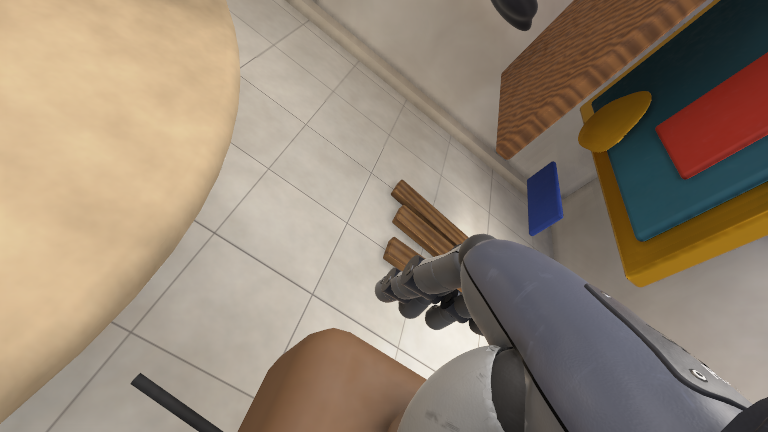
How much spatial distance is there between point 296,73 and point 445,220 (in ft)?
3.680

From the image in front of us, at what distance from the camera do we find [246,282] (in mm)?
1312

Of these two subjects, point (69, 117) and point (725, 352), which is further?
point (725, 352)

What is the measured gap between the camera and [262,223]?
147.4 cm

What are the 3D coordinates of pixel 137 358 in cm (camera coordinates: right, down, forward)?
(-64.5, 37.3, 102.7)

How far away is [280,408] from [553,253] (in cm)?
260.9

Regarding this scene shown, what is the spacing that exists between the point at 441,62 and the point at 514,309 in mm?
2689

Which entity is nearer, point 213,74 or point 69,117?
point 69,117

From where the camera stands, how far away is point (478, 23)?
2.362m

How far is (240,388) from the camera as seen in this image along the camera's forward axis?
1.129 metres

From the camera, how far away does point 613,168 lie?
1.618 meters

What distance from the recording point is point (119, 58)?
564 mm

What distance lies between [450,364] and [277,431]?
377 millimetres

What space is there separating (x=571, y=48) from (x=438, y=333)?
51.89 inches

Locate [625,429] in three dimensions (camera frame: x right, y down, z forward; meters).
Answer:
(0.040, 0.036, 0.065)

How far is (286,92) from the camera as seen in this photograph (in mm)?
1975

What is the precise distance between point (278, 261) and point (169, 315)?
0.398 metres

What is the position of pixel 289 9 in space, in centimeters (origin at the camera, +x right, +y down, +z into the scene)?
(-58.4, -127.7, 243.0)

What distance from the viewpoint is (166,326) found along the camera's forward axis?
1106 mm

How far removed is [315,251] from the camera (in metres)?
1.545

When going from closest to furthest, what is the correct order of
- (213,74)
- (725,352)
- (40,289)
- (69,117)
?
(40,289) < (69,117) < (213,74) < (725,352)

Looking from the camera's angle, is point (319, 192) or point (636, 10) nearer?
point (636, 10)

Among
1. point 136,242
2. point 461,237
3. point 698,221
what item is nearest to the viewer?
point 136,242
